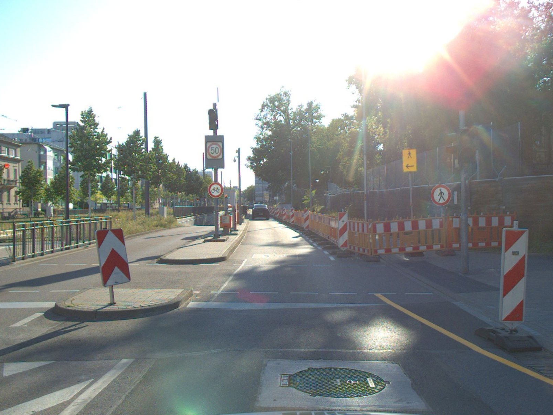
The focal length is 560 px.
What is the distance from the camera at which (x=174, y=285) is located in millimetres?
10782

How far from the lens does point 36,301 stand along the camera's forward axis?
9210 millimetres

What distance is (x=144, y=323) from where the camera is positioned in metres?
7.40

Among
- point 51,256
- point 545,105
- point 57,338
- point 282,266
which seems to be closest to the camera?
point 57,338

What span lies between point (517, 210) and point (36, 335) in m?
14.1

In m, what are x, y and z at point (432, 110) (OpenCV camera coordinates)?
(9.91, -5.86, 35.19)

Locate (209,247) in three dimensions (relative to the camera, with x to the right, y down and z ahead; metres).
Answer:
(-2.22, 1.27, 18.75)

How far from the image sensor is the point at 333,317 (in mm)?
7743

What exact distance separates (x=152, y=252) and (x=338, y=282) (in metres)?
8.88

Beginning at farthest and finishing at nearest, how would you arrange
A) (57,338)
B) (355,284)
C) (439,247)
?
1. (439,247)
2. (355,284)
3. (57,338)

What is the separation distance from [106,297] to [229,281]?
332 cm

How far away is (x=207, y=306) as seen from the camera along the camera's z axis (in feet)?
28.1

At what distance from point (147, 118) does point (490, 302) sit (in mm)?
37808

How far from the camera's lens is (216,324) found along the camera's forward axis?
7293 mm

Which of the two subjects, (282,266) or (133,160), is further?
(133,160)

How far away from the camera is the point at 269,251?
1883cm

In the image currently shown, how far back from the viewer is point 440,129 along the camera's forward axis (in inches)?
1398

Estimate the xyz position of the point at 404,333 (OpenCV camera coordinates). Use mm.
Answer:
(1591, 1495, 6909)

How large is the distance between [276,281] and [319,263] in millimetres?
3600

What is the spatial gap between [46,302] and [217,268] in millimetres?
5398

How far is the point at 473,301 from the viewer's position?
899cm

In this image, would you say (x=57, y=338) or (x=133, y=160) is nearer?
(x=57, y=338)

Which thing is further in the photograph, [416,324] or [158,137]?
[158,137]
